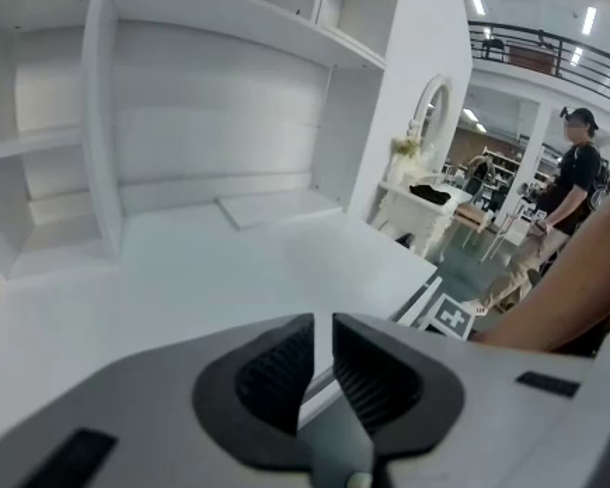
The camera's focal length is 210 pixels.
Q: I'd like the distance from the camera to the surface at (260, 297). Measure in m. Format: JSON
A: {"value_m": 0.39}
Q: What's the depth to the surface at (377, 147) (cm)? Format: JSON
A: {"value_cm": 106}
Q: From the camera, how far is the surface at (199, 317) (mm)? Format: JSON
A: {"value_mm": 328}
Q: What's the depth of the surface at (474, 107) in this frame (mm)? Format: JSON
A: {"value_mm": 3653}
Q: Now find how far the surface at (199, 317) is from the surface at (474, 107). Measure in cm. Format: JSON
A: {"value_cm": 654}
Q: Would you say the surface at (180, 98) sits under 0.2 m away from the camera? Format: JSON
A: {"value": false}
